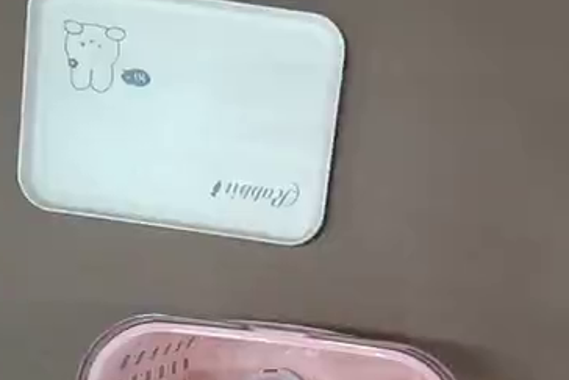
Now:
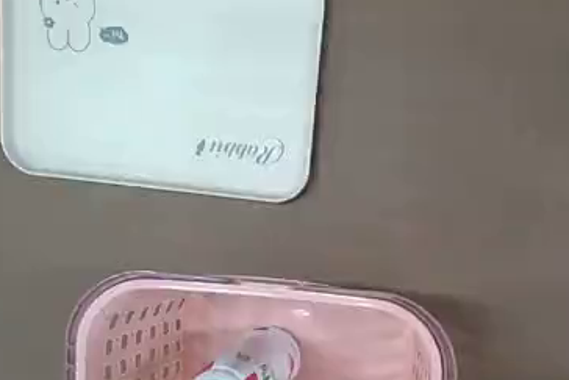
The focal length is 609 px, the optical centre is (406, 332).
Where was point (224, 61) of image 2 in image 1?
[243, 106]
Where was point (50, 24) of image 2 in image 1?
[74, 64]
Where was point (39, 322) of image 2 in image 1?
[45, 357]
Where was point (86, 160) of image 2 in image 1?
[102, 197]
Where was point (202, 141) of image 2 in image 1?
[218, 183]
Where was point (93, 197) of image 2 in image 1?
[106, 234]
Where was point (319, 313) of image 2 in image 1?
[328, 356]
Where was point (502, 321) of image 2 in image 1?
[511, 369]
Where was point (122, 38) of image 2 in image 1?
[144, 80]
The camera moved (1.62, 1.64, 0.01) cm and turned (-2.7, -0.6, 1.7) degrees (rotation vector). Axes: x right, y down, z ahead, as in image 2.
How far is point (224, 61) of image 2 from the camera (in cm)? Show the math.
In image 1: (243, 106)
Lens distortion: small
Without the rotation = (243, 106) rotated by (2.7, 0.6, -1.7) degrees = (240, 78)
Parallax in y = 78 − 61 = 17 px
Pixels from centre = 78 − 332 = -254 px
Depth = (focal length × move down − pixels from centre × move ahead) ÷ parallax = (609 × 1.64 − (-254) × 0.01) ÷ 17 = (998.76 − (-2.54)) ÷ 17 = 1001.3 ÷ 17 = 58.9 cm
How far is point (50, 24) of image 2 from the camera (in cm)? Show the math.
In image 1: (74, 64)
Lens distortion: small
Without the rotation = (74, 64) rotated by (2.7, 0.6, -1.7) degrees = (67, 41)
Parallax in x = 67 − 50 = 17 px
Pixels from centre = 67 − 406 = -339 px
Depth = (focal length × move right − pixels from centre × move ahead) ÷ parallax = (609 × 1.62 − (-339) × 0.01) ÷ 17 = (986.58 − (-3.39)) ÷ 17 = 989.97 ÷ 17 = 58.2 cm
